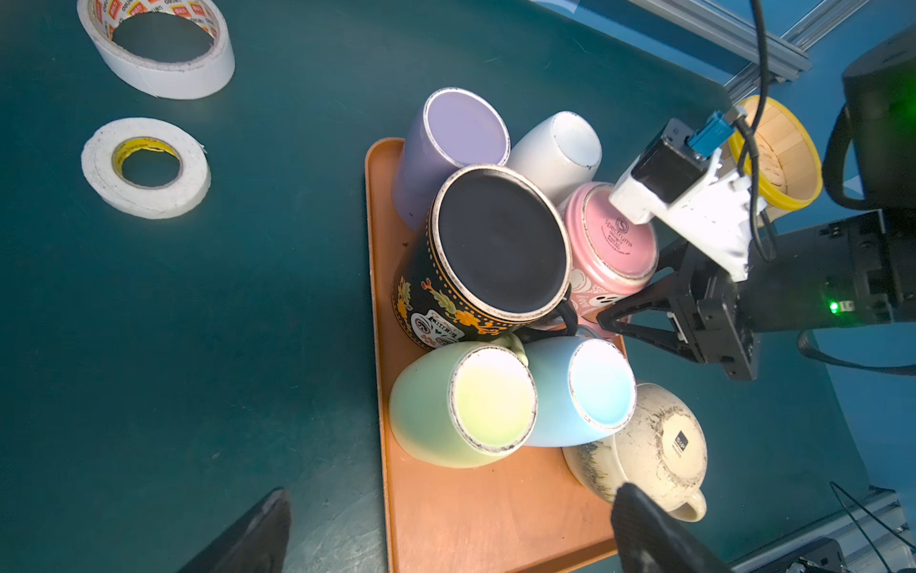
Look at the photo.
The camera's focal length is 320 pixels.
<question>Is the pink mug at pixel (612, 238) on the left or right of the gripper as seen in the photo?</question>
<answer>Right, that's it.</answer>
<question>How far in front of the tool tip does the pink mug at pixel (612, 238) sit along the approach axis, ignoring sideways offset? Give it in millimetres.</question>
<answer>The pink mug at pixel (612, 238): 170 millimeters.</answer>
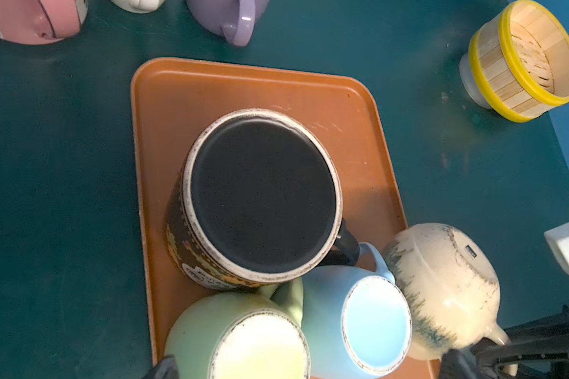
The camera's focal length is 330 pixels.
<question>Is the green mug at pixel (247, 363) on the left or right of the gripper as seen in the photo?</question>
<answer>Left, that's it.</answer>
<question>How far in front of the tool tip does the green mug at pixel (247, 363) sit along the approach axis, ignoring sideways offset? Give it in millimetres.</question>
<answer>The green mug at pixel (247, 363): 53 millimeters.</answer>
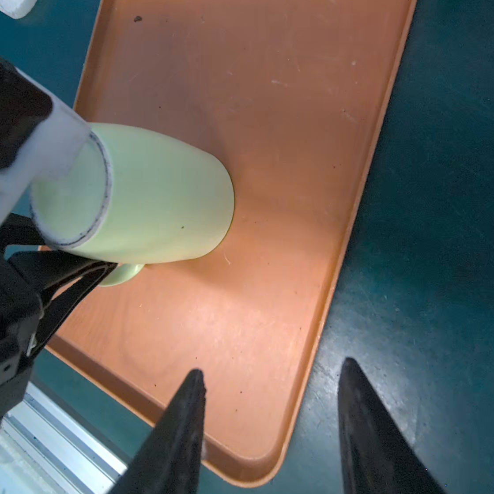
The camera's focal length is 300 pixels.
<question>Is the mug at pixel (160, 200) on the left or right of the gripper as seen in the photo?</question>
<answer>Left, that's it.</answer>
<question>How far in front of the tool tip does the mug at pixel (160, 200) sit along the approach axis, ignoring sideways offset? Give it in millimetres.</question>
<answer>The mug at pixel (160, 200): 89 millimeters.</answer>
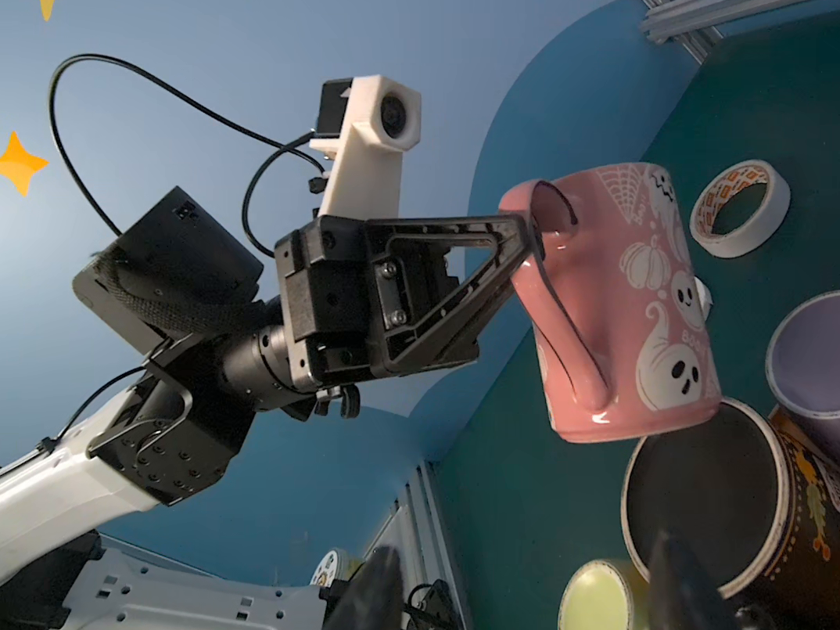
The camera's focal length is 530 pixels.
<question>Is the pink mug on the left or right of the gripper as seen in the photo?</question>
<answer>Right, that's it.</answer>
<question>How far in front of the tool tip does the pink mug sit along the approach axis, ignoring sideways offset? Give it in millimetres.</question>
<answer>The pink mug: 145 millimeters.</answer>
